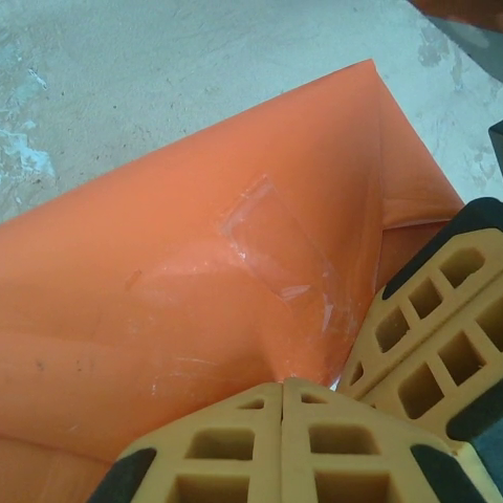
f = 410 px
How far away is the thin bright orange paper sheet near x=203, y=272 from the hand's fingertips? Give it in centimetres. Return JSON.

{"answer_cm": 3.5}

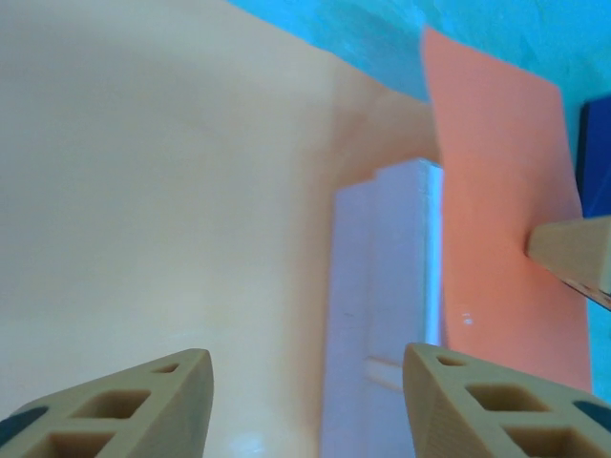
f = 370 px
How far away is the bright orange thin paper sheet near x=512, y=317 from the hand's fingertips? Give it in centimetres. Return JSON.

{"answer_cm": 13.5}

